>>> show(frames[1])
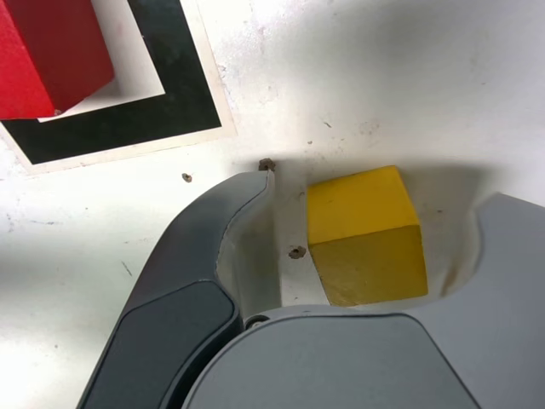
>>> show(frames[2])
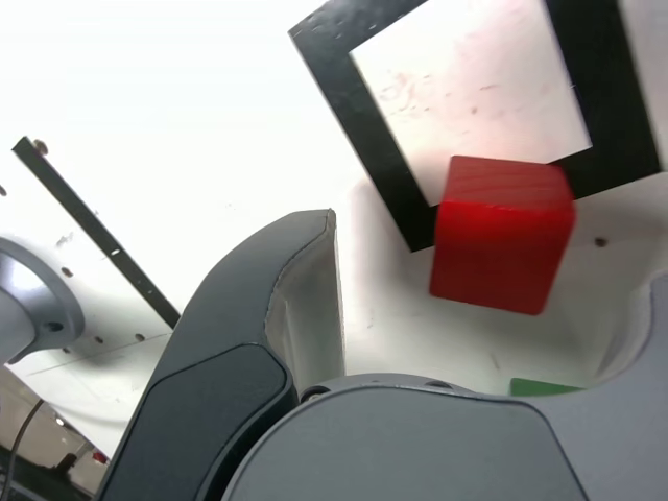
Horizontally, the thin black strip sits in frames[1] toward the left.
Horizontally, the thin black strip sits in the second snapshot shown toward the left.
